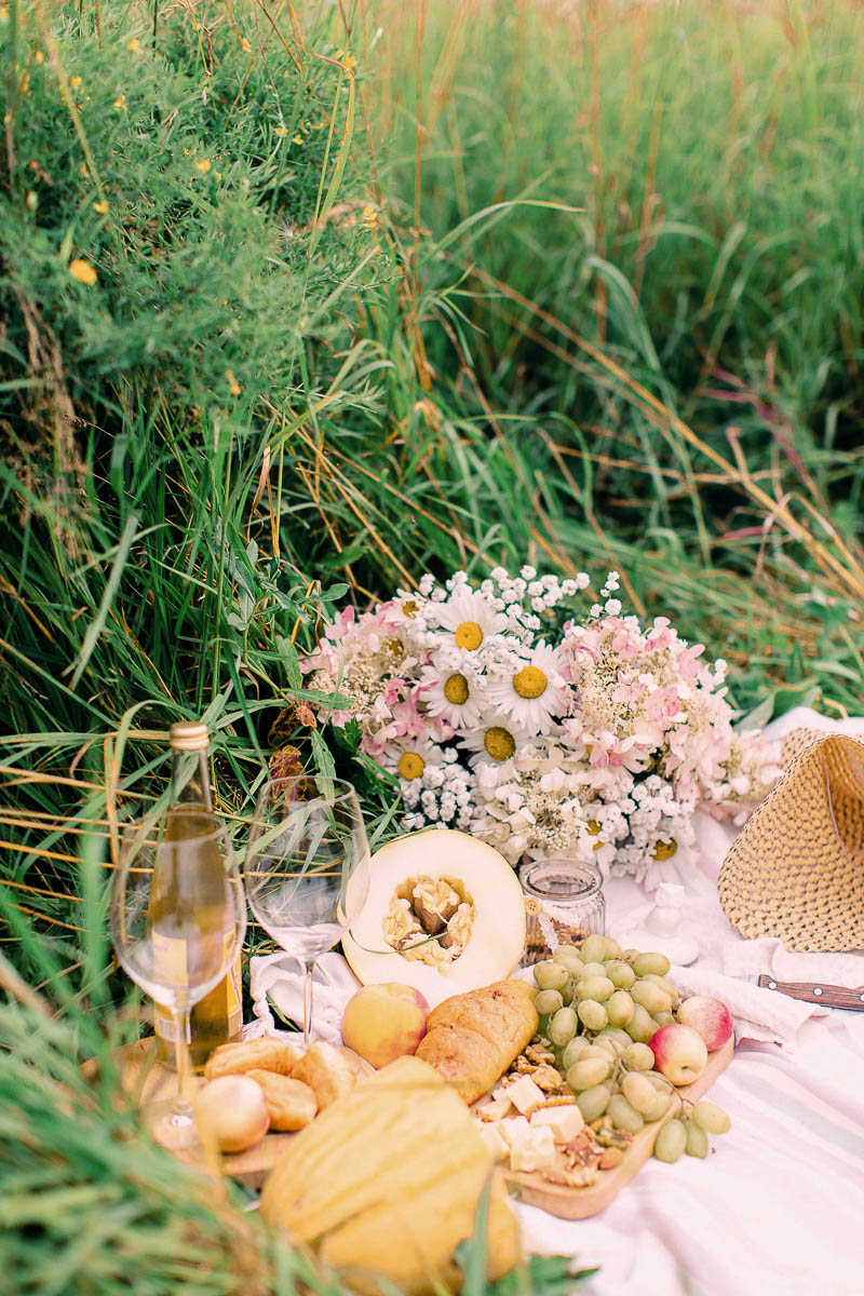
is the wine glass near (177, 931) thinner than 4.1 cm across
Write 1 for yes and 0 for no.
0

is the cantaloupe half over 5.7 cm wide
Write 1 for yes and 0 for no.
1

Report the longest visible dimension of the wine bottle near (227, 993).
24.3 cm

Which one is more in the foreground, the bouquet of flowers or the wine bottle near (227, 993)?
The wine bottle

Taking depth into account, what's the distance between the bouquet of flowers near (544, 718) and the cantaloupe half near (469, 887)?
18.4 cm

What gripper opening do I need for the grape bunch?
10.1 cm

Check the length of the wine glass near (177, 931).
22.0 cm

